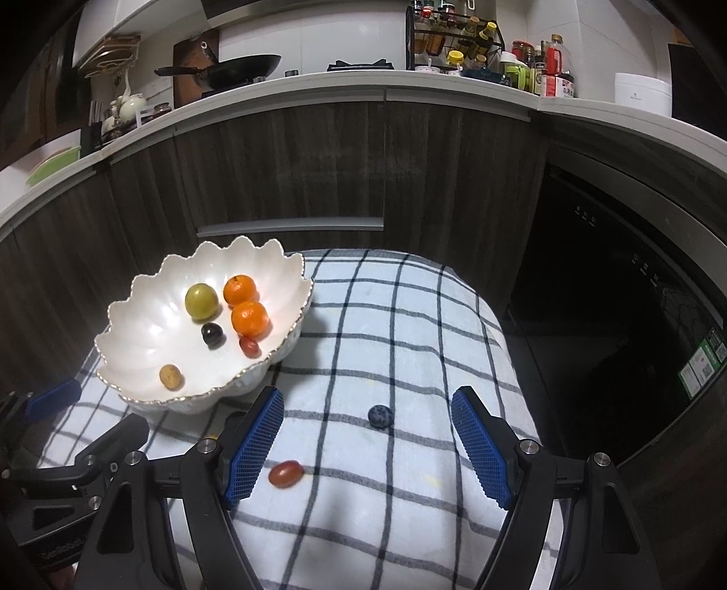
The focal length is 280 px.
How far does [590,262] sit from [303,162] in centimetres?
67.7

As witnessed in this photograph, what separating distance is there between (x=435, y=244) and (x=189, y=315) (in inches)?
24.56

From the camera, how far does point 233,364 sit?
0.916 feet

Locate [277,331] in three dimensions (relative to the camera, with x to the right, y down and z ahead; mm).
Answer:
(-103, 22, 312)

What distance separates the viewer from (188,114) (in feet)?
1.58

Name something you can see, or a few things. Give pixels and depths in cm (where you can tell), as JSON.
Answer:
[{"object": "checked cloth", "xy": [409, 318], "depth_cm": 33.6}, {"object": "white scalloped bowl", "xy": [136, 327], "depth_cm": 28.5}, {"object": "blueberry", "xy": [380, 415], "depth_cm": 22.8}, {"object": "red tomato", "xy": [285, 473], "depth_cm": 18.7}, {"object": "dark appliance", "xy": [614, 295]}]

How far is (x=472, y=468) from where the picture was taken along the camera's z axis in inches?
7.45

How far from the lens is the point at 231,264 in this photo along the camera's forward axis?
1.256 ft

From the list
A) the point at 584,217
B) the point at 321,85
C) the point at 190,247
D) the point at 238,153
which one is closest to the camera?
the point at 584,217

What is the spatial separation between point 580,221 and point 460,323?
0.38 meters

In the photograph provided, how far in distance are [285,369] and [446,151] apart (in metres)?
0.59

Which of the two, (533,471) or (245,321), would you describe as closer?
(533,471)

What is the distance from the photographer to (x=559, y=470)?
6.2 cm

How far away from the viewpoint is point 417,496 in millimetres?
180

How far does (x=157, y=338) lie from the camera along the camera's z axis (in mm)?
302

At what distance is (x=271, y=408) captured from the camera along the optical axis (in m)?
0.10

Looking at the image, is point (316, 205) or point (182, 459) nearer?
point (182, 459)

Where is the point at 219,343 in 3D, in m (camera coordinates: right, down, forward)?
(-0.177, 0.036, 0.302)
